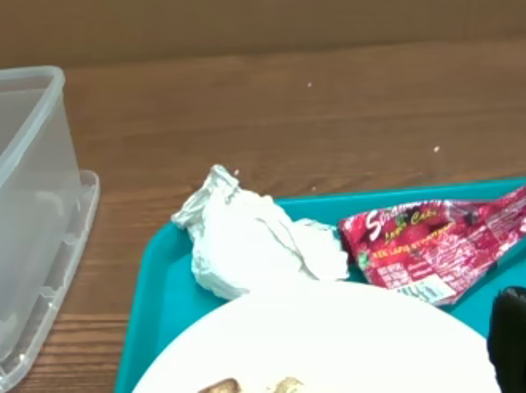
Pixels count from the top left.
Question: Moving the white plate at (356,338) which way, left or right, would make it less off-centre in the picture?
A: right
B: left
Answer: B: left

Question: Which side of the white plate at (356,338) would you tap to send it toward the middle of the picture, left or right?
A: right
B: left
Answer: A: right

